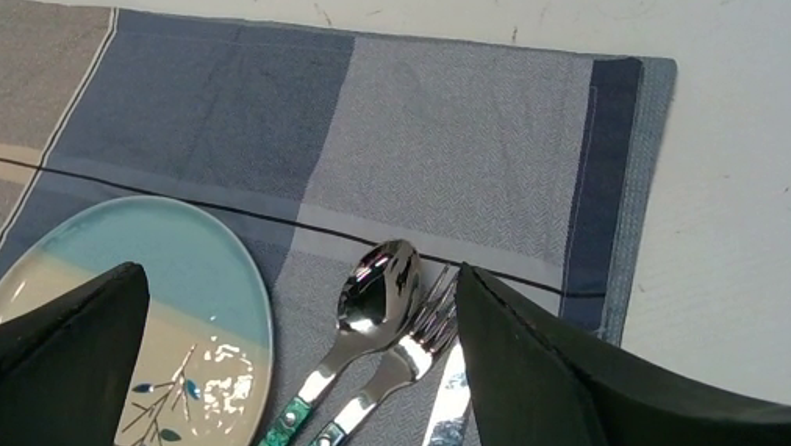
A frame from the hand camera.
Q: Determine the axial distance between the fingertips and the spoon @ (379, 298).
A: It's 84 mm.
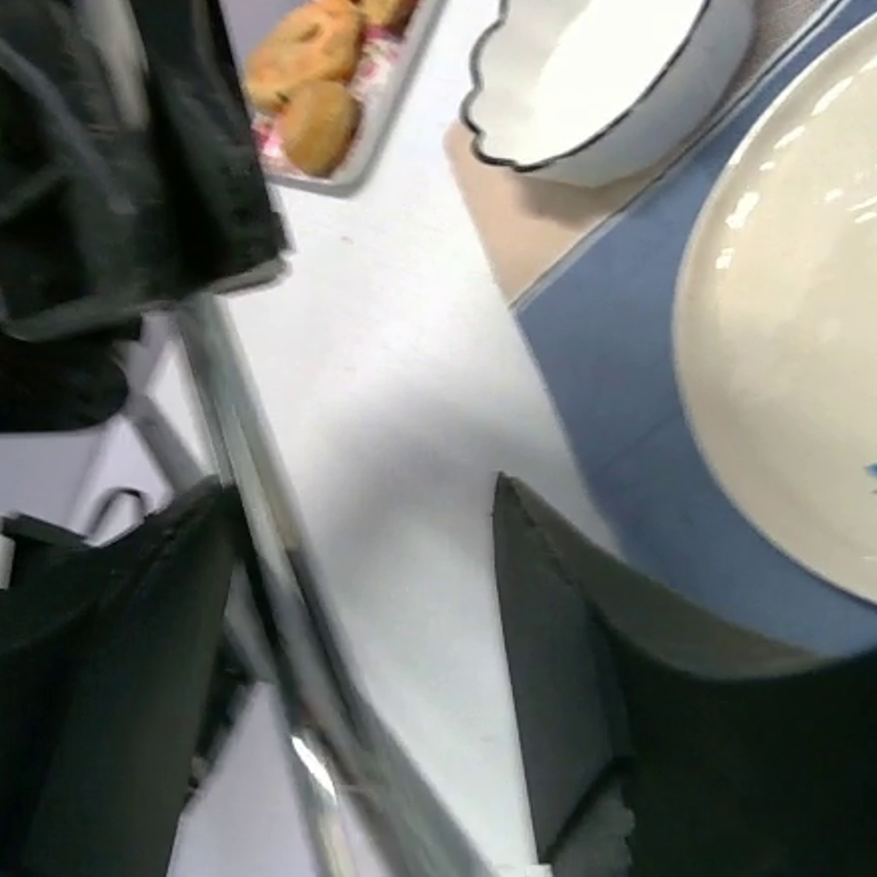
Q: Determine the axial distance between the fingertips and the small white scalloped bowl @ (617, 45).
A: It's 285 mm.
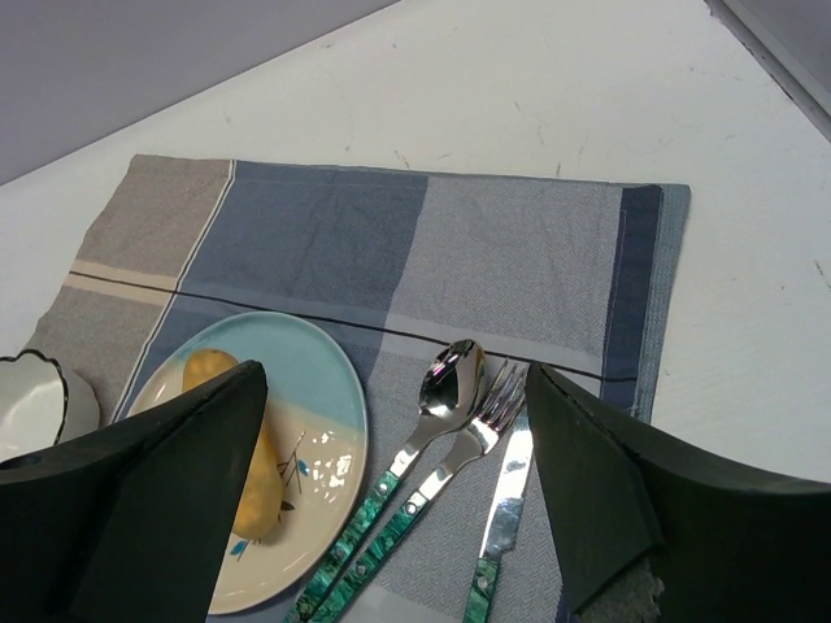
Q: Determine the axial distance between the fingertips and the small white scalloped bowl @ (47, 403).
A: It's 135 mm.
